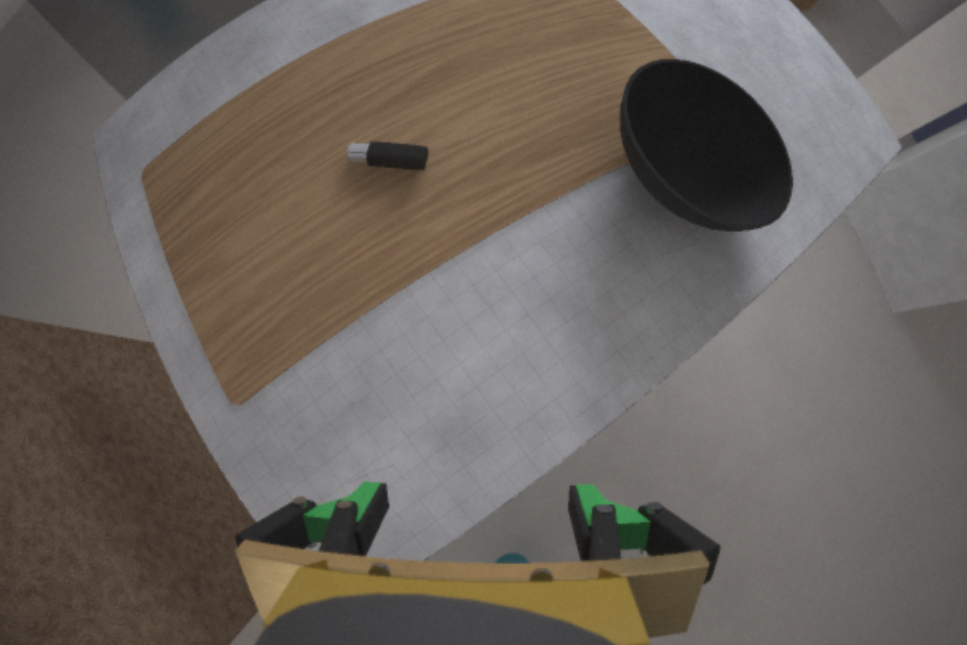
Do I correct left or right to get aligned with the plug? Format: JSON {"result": "left"}
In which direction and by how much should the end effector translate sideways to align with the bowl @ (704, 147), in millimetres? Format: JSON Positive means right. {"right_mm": 172}
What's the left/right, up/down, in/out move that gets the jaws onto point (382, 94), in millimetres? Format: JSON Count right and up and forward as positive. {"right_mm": -85, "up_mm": 218, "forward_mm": 181}
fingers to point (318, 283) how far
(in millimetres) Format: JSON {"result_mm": 192}
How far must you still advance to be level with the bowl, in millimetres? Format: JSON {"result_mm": 200}
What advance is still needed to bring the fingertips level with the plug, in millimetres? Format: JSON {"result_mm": 152}
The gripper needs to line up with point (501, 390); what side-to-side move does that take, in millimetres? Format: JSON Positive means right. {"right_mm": 6}
